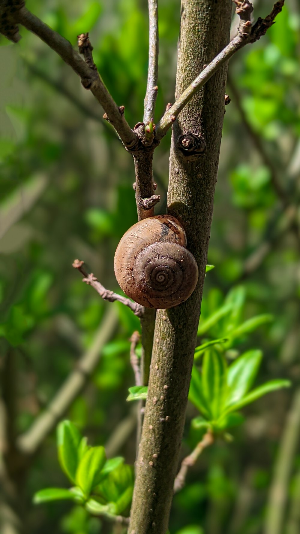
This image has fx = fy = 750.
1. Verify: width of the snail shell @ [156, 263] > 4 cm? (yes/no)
no
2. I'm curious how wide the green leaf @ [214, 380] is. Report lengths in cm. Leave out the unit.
0.9
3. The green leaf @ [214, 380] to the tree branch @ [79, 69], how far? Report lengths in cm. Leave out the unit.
13.3
